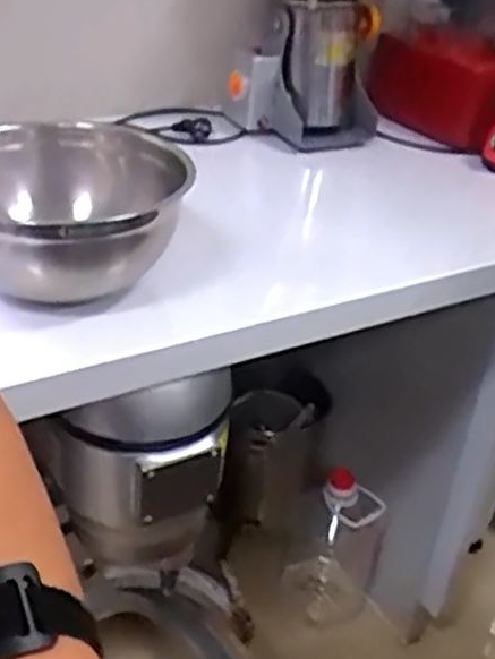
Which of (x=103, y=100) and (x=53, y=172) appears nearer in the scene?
(x=53, y=172)

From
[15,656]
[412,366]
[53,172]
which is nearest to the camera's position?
[15,656]

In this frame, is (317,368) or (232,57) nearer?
(232,57)

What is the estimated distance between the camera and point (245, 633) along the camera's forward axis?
1346mm

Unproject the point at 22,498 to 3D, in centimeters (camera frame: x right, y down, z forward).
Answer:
(-10.0, 7.5, 35.8)

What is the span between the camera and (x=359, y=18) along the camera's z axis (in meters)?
1.398

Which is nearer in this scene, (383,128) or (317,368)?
(383,128)

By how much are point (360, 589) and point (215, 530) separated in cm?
32.2

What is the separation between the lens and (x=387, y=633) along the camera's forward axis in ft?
5.321

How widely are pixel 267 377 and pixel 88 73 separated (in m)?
0.727

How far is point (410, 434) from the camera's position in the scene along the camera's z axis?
1501 millimetres

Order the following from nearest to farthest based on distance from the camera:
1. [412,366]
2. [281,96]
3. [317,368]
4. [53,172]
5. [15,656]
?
[15,656], [53,172], [281,96], [412,366], [317,368]

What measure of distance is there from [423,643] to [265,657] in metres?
0.306

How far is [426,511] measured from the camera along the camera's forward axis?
1.503 metres

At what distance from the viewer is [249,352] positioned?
774 mm

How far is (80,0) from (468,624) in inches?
53.98

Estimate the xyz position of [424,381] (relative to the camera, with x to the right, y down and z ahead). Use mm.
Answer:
(315, 92, 1457)

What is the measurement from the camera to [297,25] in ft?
4.334

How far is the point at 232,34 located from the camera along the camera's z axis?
133.3 centimetres

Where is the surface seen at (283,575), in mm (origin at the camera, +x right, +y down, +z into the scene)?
(76, 518, 1718)

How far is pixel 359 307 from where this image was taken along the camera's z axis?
2.497ft

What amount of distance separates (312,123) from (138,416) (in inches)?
26.73

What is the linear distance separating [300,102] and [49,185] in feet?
2.093
